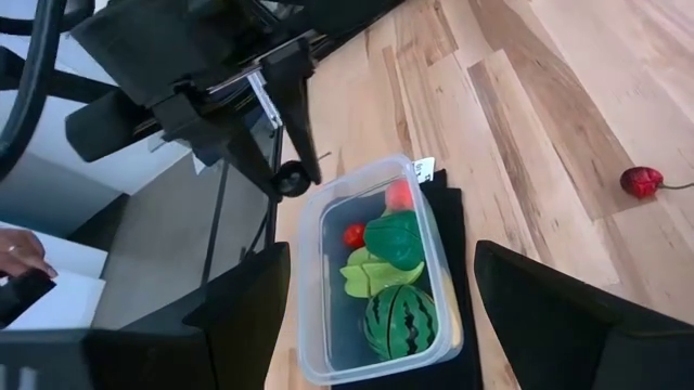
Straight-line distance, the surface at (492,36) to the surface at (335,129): 23.5 cm.
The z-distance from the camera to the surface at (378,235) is 28.3 cm.
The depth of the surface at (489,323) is 27.9 cm.
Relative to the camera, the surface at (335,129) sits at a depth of 51.6 cm.
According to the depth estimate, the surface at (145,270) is 258.4 cm from the camera.
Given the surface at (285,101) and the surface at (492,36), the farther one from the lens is the surface at (492,36).
